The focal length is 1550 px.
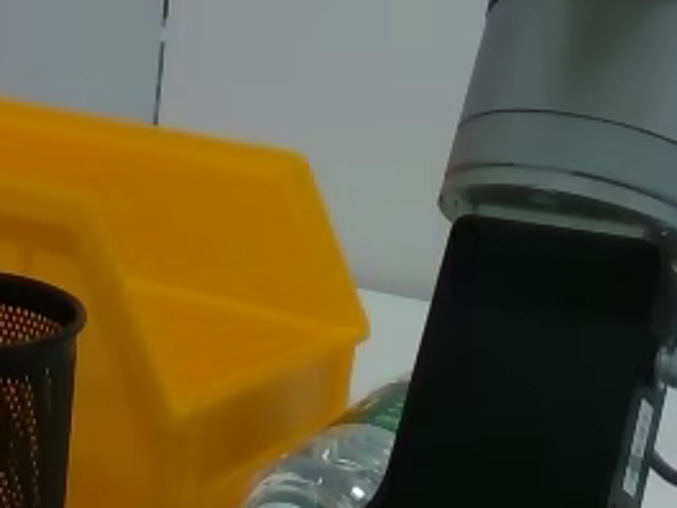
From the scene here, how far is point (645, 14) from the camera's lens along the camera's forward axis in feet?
0.799

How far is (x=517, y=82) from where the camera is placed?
25.1 cm

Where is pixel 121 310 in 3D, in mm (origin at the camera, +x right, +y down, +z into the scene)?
(-64, 17, 455)

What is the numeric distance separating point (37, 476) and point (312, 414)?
187 mm

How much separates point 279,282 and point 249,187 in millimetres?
37

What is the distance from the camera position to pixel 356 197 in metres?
0.902

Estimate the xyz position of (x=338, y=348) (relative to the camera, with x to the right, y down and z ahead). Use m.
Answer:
(0.000, 0.034, 0.556)

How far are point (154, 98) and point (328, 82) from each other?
108mm

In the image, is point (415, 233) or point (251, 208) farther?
point (415, 233)

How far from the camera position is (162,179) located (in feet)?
1.942

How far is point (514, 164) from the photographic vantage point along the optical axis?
0.246m

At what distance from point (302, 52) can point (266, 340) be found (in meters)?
0.351

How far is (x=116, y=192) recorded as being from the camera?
0.601m

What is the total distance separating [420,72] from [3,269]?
439mm

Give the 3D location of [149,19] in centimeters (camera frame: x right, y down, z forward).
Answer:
(-11.0, -13.7, 89.6)

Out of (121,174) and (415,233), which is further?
(415,233)

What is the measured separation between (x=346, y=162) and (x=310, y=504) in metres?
0.485

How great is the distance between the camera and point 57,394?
0.379 metres

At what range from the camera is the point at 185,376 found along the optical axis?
59.4 cm

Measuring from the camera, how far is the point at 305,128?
2.961ft
